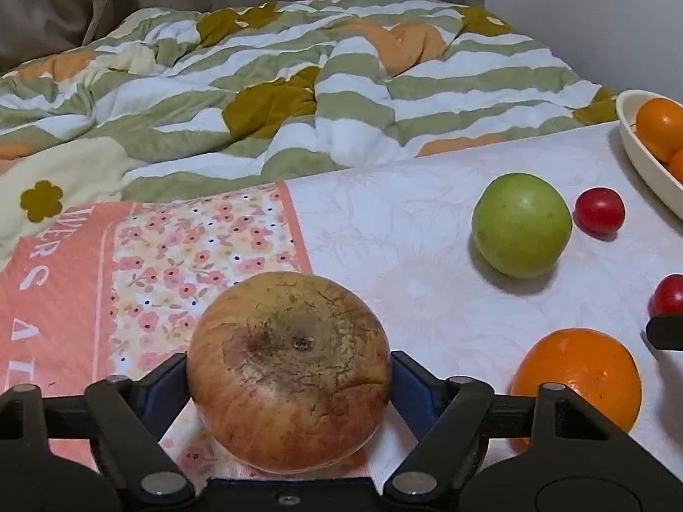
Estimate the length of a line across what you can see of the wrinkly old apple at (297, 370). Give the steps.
True span ≈ 6.4 cm
Edge pixels: (188, 379), (390, 364)
Apparent span = √((390 - 188)² + (379 - 364)²) = 203 px
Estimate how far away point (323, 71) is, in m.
0.66
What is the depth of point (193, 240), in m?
0.24
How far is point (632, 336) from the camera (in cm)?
17.4
